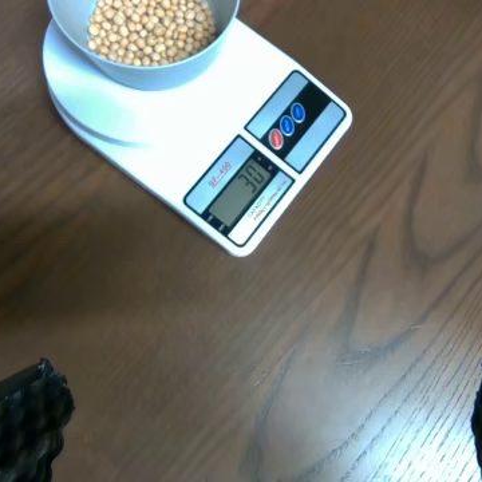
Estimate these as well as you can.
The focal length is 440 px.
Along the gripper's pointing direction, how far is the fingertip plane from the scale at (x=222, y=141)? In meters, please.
About 0.251 m.

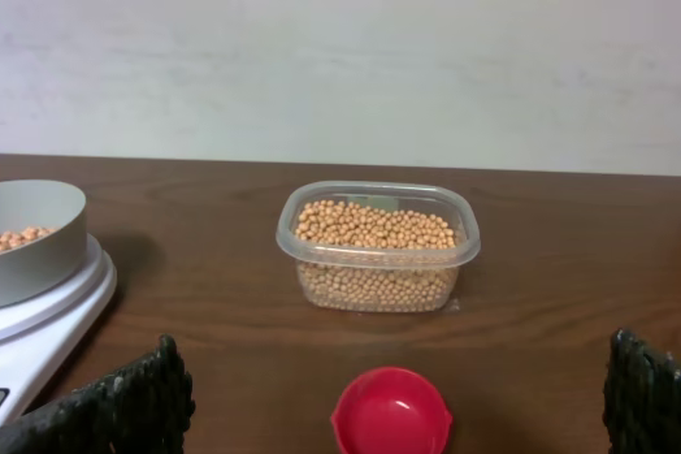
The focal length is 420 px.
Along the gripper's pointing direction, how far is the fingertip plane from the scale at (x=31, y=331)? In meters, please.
About 0.159 m.

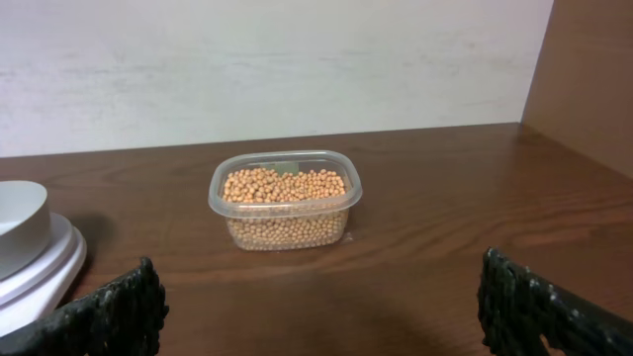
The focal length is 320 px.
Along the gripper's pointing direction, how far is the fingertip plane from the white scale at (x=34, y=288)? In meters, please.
About 0.139 m.

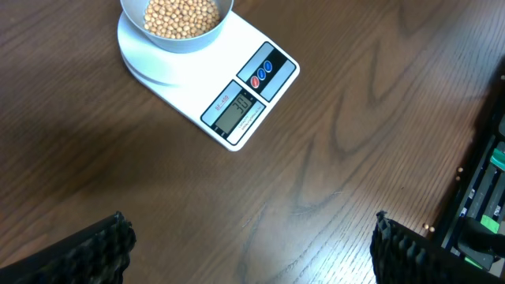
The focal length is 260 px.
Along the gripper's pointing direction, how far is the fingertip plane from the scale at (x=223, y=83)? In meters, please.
About 0.252 m.

